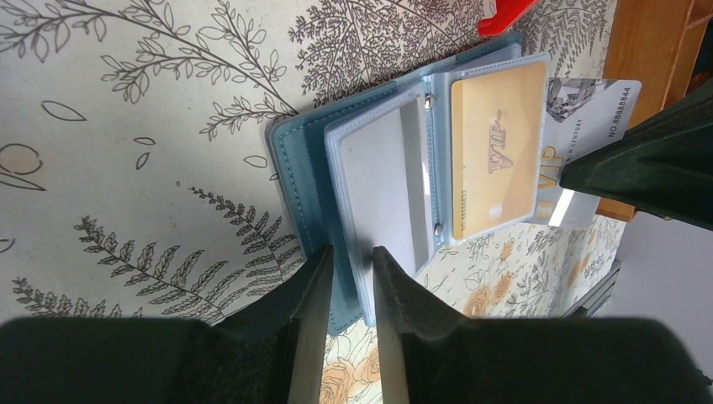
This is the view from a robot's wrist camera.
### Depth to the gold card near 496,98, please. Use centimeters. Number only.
17.1

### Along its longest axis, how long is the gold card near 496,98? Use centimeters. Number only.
8.3

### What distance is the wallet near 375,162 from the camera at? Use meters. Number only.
0.139

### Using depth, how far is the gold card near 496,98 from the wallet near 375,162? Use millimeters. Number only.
75

